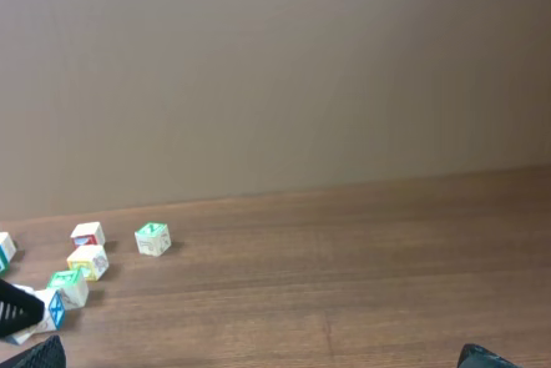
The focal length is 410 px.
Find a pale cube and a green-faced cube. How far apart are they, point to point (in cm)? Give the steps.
Pale cube: at (87, 260), depth ≈ 44.6 cm
Green-faced cube: at (152, 235), depth ≈ 48.5 cm
Gap across the image ≈ 6.7 cm
Depth gap = 48.5 - 44.6 = 3.9 cm
Distance = √(gap across the image² + depth gap²) = √(6.7² + 3.9²) = 7.8 cm
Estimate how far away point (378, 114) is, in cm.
59.3
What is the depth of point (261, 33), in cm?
53.4
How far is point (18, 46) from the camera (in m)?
0.522
